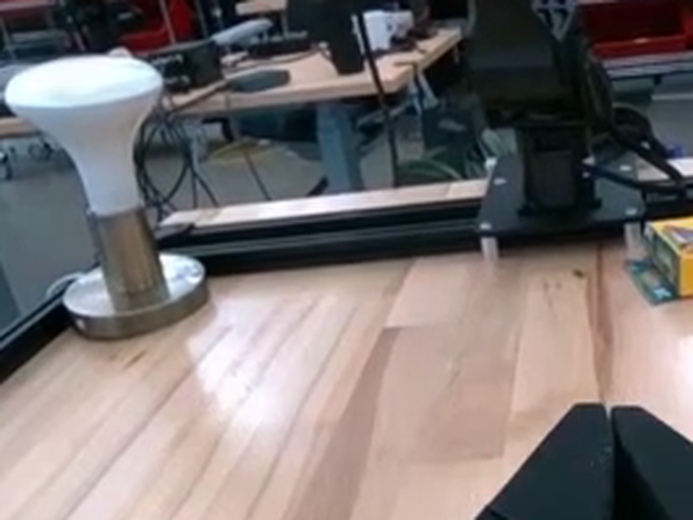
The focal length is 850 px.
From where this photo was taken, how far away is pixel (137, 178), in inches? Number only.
25.3
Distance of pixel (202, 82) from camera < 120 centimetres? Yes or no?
No
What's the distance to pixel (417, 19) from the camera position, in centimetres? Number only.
227.0
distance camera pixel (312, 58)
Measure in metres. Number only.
2.193
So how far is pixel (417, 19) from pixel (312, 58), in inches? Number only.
12.1
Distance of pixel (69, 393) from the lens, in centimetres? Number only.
57.1
